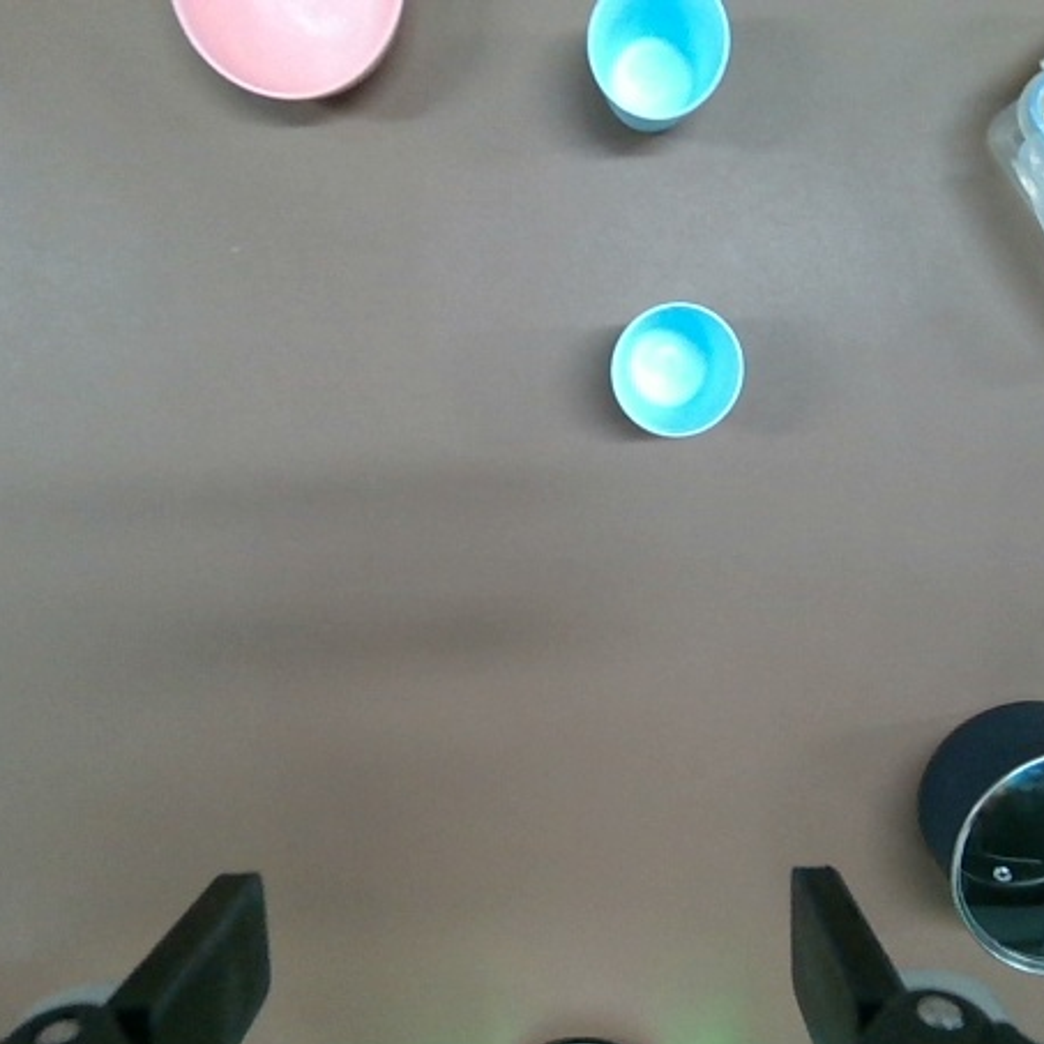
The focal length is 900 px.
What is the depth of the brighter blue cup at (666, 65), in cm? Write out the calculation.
Real size ≈ 7.8 cm
Edges: (591, 65), (724, 65)
Size in pixels = 724 − 591 = 133 px
Distance from the camera = focal length × real size ÷ size in pixels = 900 × 7.8 ÷ 133 = 52.8 cm
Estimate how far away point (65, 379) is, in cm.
61.0
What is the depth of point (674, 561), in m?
0.630
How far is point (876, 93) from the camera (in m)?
0.557
